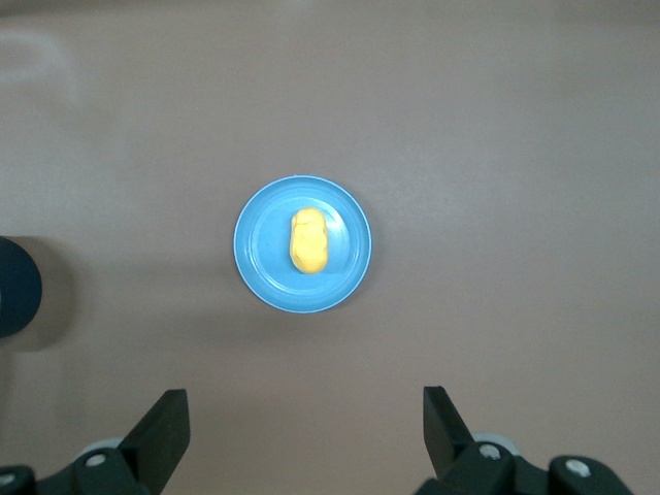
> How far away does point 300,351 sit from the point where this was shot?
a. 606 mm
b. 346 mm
a
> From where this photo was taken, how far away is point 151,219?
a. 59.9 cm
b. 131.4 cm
a
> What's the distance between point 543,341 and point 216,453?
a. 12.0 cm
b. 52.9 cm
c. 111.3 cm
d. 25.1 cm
b
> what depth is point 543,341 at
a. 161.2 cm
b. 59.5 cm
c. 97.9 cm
b
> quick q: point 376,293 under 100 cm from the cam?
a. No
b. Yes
b
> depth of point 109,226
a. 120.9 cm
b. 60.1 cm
b
